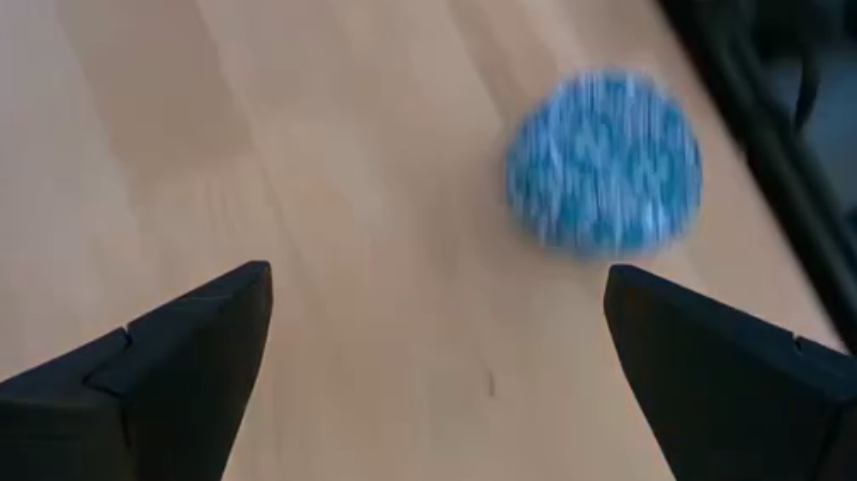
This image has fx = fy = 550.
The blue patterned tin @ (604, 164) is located 9.1 cm from the end effector's fingertips.
